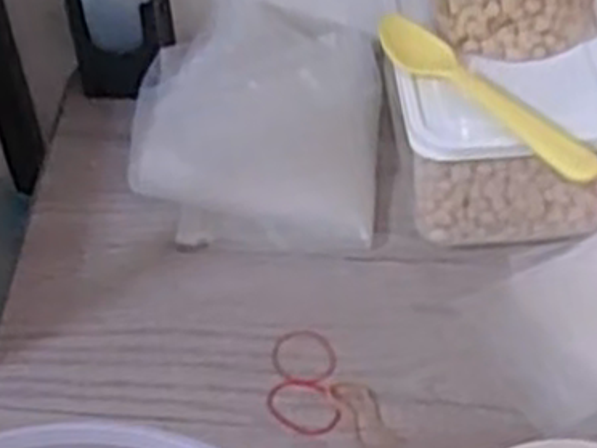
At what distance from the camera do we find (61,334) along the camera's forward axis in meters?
0.655

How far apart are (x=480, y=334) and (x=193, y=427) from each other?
0.552 ft

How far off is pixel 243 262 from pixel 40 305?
0.403ft

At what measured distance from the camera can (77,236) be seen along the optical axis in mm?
698

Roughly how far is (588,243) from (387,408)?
0.536ft

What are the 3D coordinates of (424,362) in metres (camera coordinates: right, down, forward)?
(0.070, 0.077, 0.629)

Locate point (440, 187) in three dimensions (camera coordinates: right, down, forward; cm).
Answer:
(8.1, -2.1, 64.9)

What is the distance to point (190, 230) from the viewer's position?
691mm

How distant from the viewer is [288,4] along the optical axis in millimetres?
808

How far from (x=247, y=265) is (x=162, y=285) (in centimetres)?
5.2

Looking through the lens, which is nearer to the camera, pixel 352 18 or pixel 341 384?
pixel 341 384

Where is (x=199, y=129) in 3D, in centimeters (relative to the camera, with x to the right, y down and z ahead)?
(-6.2, -5.9, 71.2)

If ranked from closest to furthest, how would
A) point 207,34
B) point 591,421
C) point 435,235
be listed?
point 591,421 → point 435,235 → point 207,34

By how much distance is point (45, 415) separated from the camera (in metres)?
0.618

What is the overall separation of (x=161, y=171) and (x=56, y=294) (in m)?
0.098

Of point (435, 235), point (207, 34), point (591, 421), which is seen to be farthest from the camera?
point (207, 34)

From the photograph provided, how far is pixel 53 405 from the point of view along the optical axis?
2.044 ft

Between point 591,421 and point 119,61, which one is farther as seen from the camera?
point 119,61

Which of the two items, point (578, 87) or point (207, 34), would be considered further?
point (207, 34)

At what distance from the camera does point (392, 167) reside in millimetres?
722

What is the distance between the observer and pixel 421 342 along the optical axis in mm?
638

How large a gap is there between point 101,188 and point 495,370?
27.4 centimetres

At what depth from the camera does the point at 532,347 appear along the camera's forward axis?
24.62 inches
